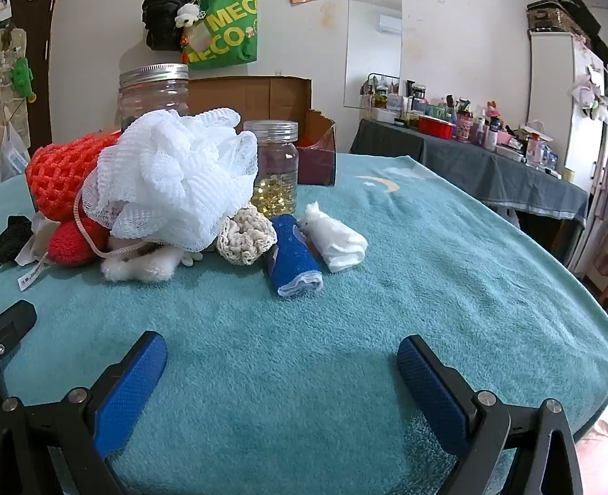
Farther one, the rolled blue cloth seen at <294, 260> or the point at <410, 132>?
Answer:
The point at <410, 132>.
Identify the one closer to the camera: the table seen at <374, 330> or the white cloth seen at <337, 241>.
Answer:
The table.
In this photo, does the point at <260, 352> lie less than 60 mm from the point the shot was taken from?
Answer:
Nope.
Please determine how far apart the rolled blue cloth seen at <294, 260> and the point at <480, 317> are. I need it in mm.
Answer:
112 mm.
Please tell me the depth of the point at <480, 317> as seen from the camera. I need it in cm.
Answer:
13.4 cm.
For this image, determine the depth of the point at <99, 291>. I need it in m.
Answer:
0.128 m.
